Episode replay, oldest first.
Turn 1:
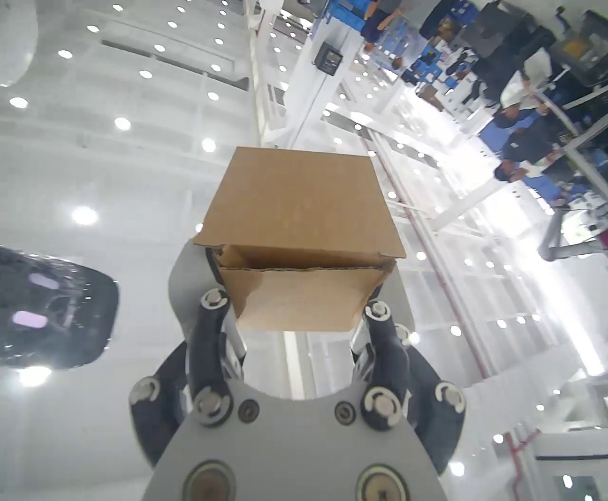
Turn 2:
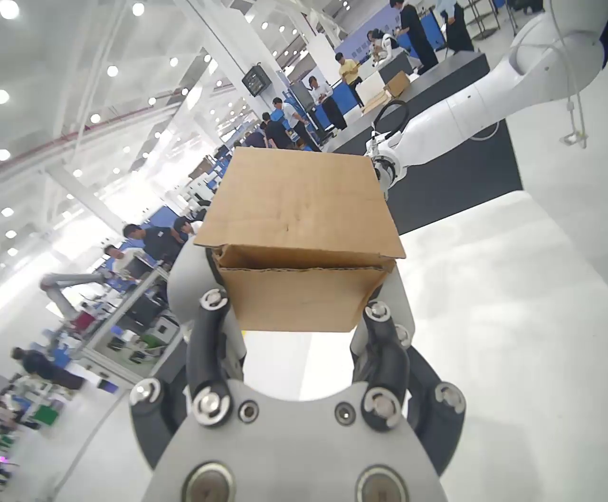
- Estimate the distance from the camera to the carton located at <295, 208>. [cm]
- 10 centimeters
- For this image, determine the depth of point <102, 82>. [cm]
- 540 centimeters
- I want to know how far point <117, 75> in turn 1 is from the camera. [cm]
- 795 centimeters
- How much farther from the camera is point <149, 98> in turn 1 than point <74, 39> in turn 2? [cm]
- 422 centimeters
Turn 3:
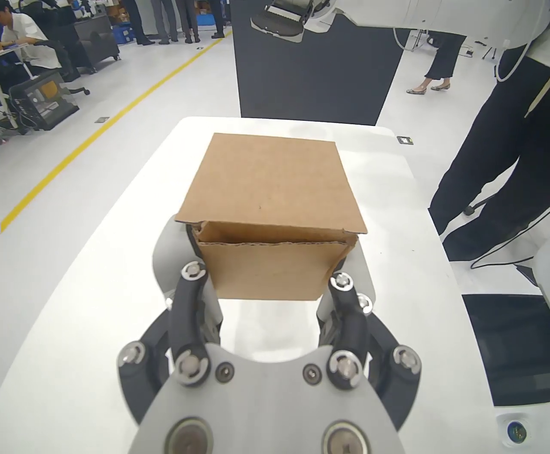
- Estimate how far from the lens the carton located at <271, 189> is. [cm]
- 10 centimeters
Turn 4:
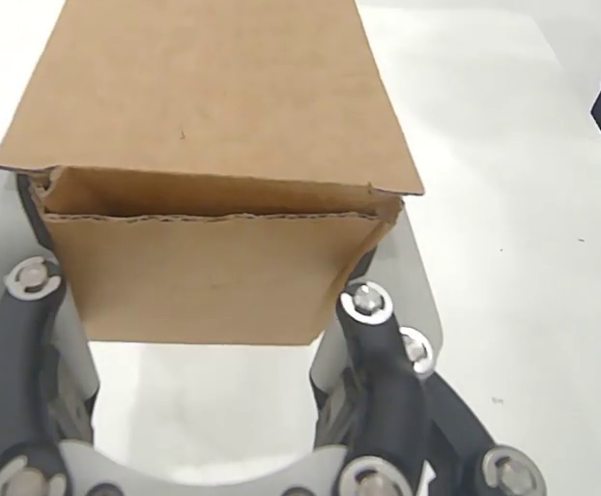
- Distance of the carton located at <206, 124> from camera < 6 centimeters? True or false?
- false
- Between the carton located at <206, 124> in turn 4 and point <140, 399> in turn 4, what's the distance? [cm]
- 19 centimeters
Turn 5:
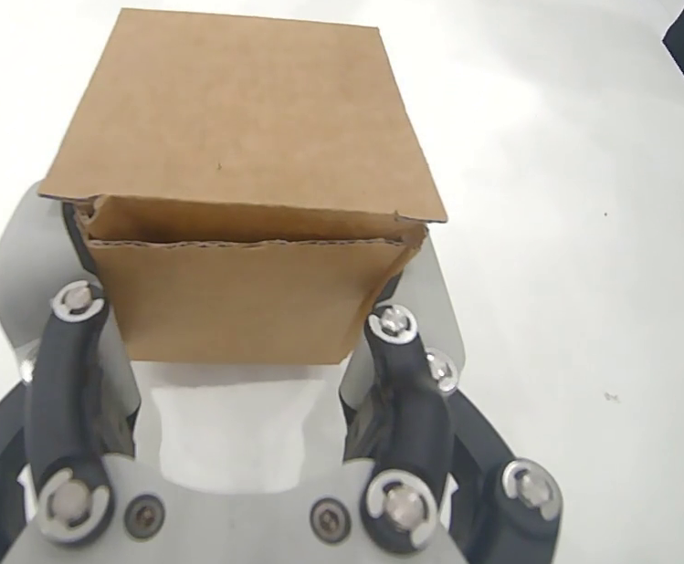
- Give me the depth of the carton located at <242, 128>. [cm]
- 9 centimeters
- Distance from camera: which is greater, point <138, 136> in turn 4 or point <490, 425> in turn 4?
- point <490, 425> in turn 4
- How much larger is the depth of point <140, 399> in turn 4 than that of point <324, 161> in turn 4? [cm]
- 15 centimeters
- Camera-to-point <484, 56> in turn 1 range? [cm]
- 300 centimeters
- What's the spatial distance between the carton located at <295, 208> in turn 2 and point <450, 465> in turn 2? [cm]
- 43 centimeters
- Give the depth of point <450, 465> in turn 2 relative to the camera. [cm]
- 29 centimeters
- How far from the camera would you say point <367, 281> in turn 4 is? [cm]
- 10 centimeters
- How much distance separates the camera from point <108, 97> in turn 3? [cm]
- 238 centimeters
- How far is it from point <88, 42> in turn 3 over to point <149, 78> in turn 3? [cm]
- 132 centimeters
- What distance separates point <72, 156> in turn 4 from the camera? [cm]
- 8 centimeters
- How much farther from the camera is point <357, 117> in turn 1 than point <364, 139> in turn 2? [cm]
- 803 centimeters
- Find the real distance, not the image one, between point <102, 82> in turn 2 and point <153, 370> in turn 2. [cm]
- 731 centimeters
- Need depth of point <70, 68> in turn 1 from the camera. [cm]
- 719 centimeters
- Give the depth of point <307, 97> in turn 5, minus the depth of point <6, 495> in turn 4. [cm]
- 5 centimeters
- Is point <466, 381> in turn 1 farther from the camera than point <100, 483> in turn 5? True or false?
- true
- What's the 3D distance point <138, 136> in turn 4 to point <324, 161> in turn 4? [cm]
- 4 centimeters
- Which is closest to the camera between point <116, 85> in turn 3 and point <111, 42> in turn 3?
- point <116, 85> in turn 3
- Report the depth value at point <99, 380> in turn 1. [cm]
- 457 centimeters
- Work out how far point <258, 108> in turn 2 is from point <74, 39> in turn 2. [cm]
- 443 centimeters
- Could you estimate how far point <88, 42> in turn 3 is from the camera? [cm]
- 278 centimeters
